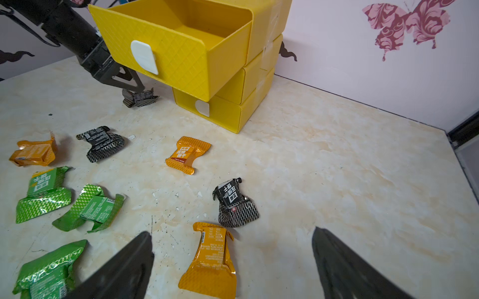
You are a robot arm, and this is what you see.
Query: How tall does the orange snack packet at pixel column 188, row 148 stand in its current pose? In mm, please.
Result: 22 mm
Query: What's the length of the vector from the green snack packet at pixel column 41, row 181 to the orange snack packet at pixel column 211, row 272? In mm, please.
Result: 302 mm
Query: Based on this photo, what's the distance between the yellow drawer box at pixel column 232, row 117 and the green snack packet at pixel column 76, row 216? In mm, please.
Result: 302 mm
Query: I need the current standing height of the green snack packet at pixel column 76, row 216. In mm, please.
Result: 20 mm
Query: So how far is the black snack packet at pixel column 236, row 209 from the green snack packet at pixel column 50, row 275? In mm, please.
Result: 239 mm
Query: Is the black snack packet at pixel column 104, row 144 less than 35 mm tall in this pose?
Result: Yep
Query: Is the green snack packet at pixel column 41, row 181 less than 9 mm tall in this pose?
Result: Nope
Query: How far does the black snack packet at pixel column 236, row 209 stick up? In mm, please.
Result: 22 mm
